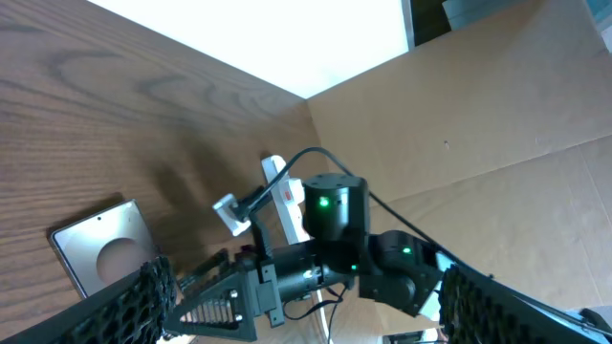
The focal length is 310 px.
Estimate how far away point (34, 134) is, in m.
0.272
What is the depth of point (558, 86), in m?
0.791
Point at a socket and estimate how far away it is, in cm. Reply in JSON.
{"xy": [283, 196], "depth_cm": 60.3}
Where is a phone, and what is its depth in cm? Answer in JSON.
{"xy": [100, 250], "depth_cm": 28.8}
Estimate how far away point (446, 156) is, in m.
0.907
